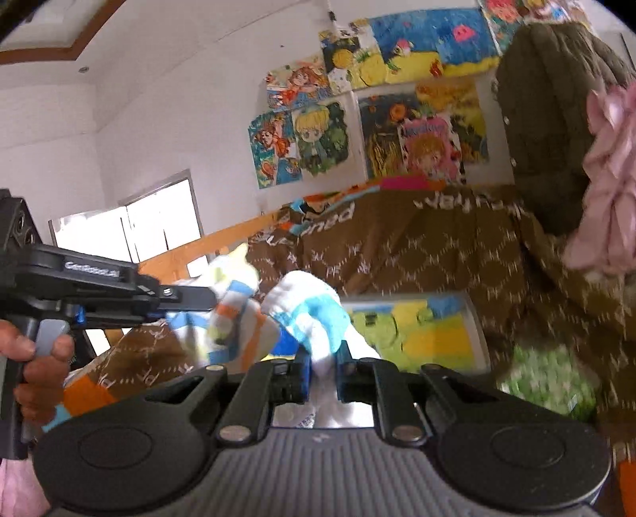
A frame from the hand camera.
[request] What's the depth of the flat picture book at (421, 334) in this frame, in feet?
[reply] That's 1.6 feet.
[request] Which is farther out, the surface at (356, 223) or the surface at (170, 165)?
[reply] Farther: the surface at (170, 165)
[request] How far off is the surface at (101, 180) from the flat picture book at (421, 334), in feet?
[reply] They're about 9.2 feet apart.
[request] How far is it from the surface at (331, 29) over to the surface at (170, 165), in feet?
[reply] Straight line: 4.1 feet.
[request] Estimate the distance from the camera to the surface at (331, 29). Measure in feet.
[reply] 3.3 feet or so.
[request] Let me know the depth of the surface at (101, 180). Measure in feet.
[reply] Roughly 6.5 feet.
